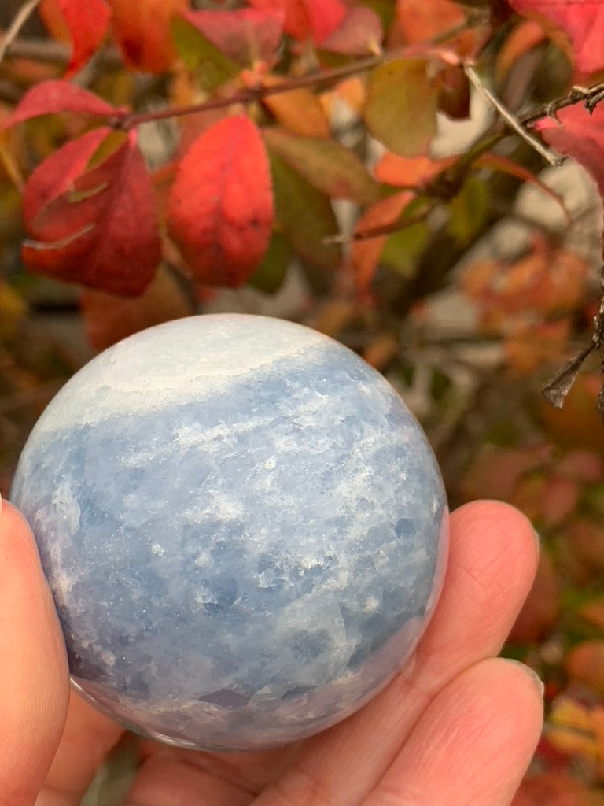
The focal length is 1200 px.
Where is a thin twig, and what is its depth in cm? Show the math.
Position in the image: (382, 228)
Endpoints: (324, 242), (433, 208)
Size in the image = √((433 − 324)² + (242 − 208)²) = 114 px
Real size ≈ 2.4 cm
Distance from the camera = focal length × real size ÷ size in the image = 1200 × 2.4 ÷ 114 = 25.3 cm
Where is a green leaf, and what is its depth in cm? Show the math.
Position in the image: (304, 216)
Endpoints: (269, 148), (332, 269)
Size in the image = √((332 − 269)² + (269 − 148)²) = 136 px
Real size ≈ 3.0 cm
Distance from the camera = focal length × real size ÷ size in the image = 1200 × 3.0 ÷ 136 = 26.5 cm
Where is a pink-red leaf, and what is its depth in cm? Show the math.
Position in the image: (222, 204)
Endpoints: (215, 284), (230, 116)
Size in the image = √((230 − 215)² + (284 − 116)²) = 169 px
Real size ≈ 3.3 cm
Distance from the camera = focal length × real size ÷ size in the image = 1200 × 3.3 ÷ 169 = 23.4 cm
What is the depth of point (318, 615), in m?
0.208
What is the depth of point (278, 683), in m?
0.210
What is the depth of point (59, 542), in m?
0.213
